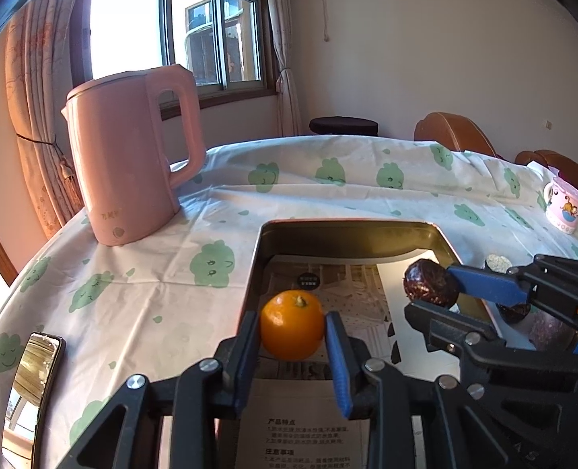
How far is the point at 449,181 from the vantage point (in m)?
0.335

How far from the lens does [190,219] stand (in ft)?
0.987

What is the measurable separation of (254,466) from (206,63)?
6.191 feet

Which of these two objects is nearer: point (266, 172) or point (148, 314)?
point (148, 314)

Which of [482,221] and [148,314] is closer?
[148,314]

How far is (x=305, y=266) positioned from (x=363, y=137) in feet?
0.927

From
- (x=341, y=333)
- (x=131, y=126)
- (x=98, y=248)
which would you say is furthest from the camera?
(x=98, y=248)

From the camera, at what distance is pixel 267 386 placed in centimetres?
12.6

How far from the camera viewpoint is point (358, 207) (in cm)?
29.7

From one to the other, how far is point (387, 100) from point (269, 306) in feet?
8.198

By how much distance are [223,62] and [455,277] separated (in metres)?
1.858

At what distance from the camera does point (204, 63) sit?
1304mm

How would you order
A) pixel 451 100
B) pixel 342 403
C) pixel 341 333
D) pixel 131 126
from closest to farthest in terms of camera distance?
pixel 342 403
pixel 341 333
pixel 131 126
pixel 451 100

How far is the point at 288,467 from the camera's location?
83mm

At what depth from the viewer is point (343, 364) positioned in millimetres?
75

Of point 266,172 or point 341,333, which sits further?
point 266,172

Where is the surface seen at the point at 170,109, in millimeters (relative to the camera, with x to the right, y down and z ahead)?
(-602, -655, 1045)

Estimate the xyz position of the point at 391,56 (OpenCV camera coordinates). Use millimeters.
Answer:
(947, -1716, 1717)

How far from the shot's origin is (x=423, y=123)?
155.8cm

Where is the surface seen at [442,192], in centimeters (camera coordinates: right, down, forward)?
(24.2, -7.3, 33.4)

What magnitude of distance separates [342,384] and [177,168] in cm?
32.8

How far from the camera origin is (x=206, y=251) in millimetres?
239

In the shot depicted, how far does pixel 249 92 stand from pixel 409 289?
1.954 m
